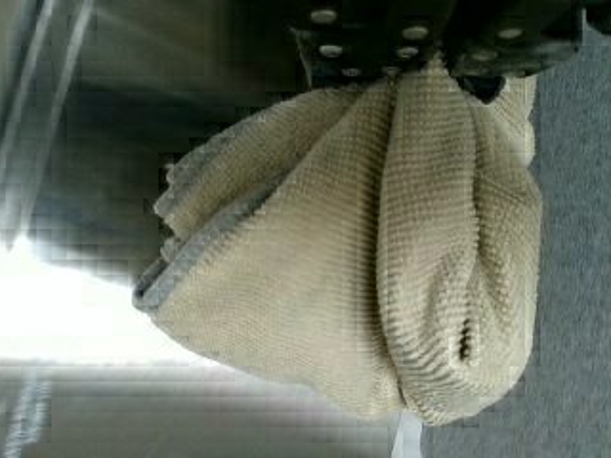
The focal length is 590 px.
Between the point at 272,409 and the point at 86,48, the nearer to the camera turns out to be the point at 86,48.
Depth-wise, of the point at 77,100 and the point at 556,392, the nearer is the point at 77,100.
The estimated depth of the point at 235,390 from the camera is 0.218 metres.
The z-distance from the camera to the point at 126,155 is 0.191 metres.
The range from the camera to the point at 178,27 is 0.196 metres.
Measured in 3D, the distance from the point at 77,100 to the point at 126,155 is 0.023 metres.
